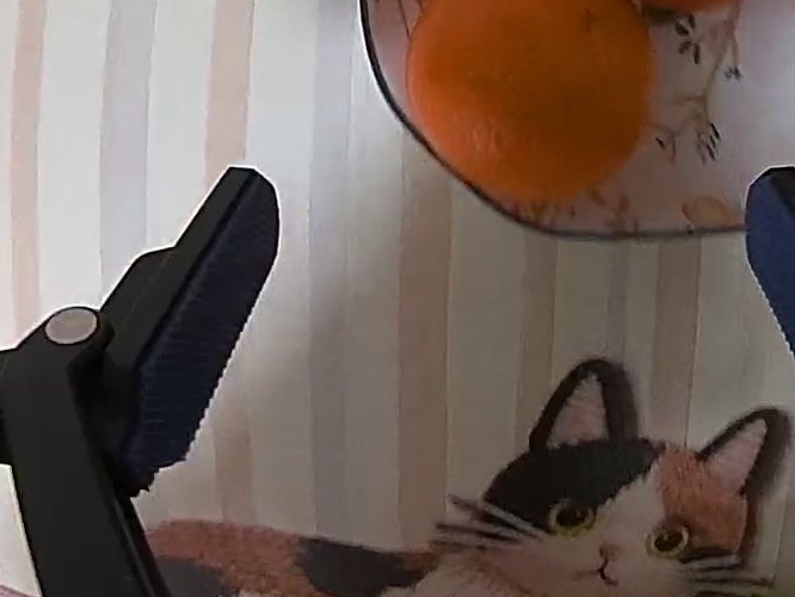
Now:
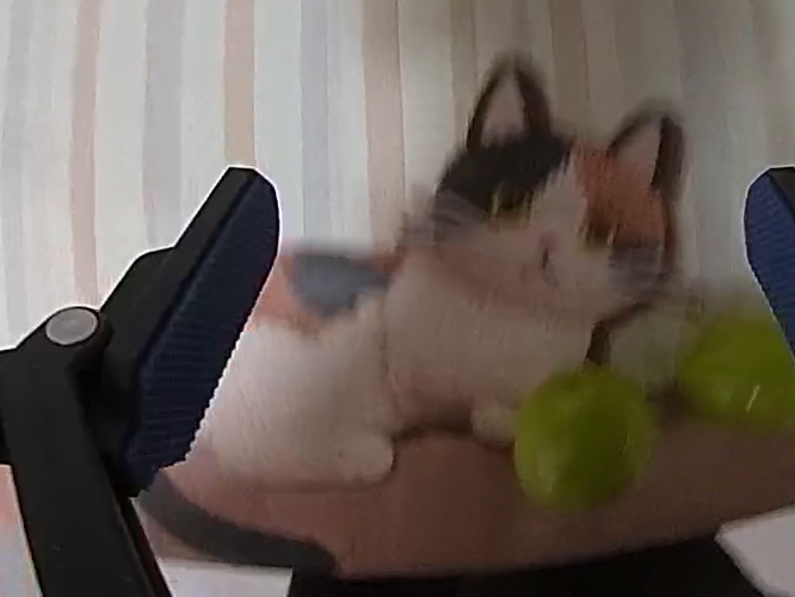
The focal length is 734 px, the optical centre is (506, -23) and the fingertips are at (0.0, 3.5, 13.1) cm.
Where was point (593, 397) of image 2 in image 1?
out of view
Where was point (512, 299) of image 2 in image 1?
out of view
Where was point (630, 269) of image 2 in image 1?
[700, 565]
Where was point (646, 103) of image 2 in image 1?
[755, 411]
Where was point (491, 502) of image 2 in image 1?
out of view
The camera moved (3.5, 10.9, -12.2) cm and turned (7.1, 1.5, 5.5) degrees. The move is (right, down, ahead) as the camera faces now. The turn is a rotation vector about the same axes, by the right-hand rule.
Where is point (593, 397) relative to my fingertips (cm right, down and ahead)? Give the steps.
Same point in image 1: out of view, so can't triangulate
Depth by eye ≈ 24.2 cm
Right of the camera ≈ 3.3 cm
Down from the camera ≈ 15.8 cm
Offset = (right, down, depth) - fingertips = (3.3, 15.8, 24.2) - (0.0, 3.5, 13.1) = (3.3, 12.3, 11.1) cm
Between the fingers? no
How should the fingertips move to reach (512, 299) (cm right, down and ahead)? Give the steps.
Same point in image 1: out of view, so can't triangulate
Depth by eye ≈ 28.9 cm
Right of the camera ≈ 0.3 cm
Down from the camera ≈ 13.6 cm
Offset = (right, down, depth) - fingertips = (0.3, 13.6, 28.9) - (0.0, 3.5, 13.1) = (0.3, 10.1, 15.8) cm
Between the fingers? no
